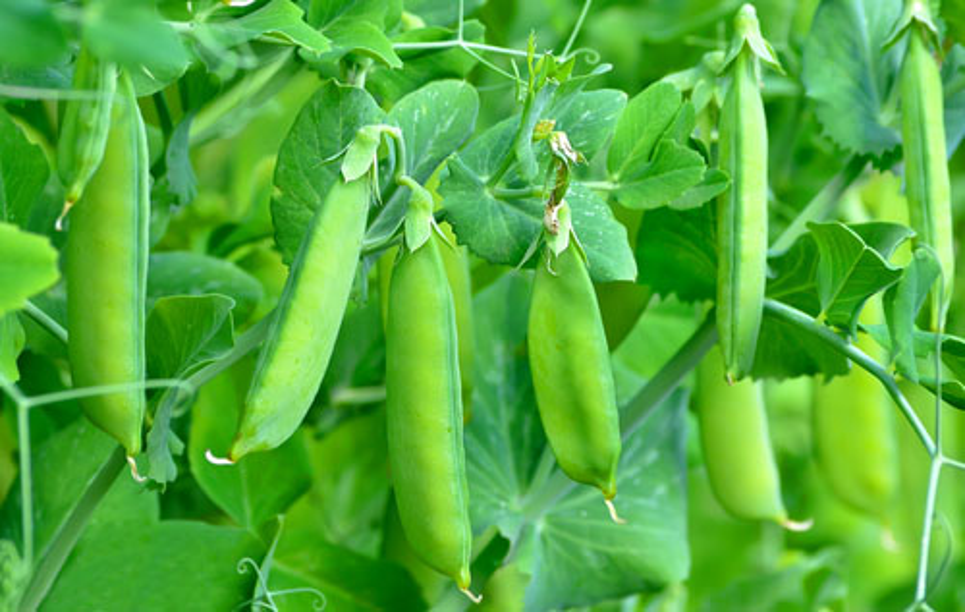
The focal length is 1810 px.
(1) How wide is the green pea pod located at (112, 275) where the fingers would close on it?
Solution: 1.5 centimeters
(2) hey which is further back, the immature pea pod located at (425, 410) or the thin stem located at (855, 360)
Solution: the thin stem
(3) Determine the physical width of the immature pea pod located at (425, 410).
Solution: 1.5 centimeters
(4) Can you tell how far the green pea pod located at (112, 275) is from the camera?
Solution: 34.3 centimeters
